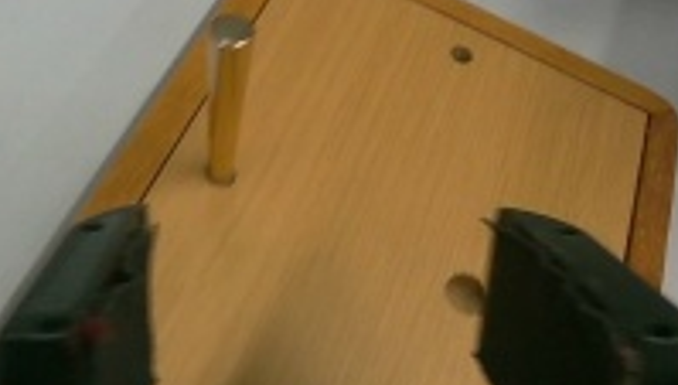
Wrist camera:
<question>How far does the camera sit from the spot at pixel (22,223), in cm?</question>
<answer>around 16.0 centimetres</answer>
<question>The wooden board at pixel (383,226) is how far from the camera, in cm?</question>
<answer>around 16.1 centimetres</answer>
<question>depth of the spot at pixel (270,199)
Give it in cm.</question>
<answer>around 15.6 centimetres</answer>
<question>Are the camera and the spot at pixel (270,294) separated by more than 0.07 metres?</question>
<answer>yes</answer>
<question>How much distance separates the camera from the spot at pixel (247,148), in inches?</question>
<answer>around 6.4 inches</answer>
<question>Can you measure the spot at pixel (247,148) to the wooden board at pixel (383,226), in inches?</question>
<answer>around 1.3 inches</answer>
